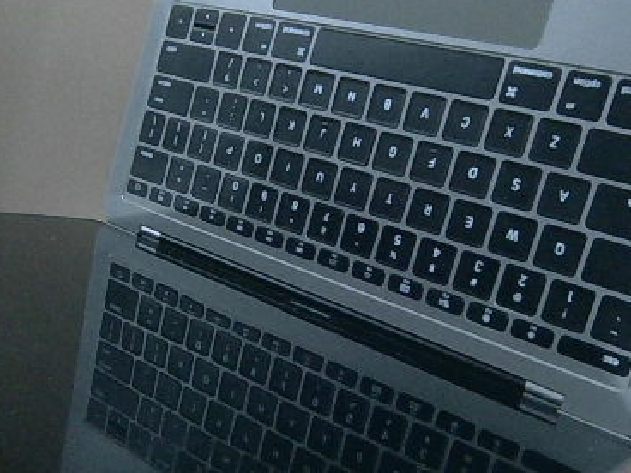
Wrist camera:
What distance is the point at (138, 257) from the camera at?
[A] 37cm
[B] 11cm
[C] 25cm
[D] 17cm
A
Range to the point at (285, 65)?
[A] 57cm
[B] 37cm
B
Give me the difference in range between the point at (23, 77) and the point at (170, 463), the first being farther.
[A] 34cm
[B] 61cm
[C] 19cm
A
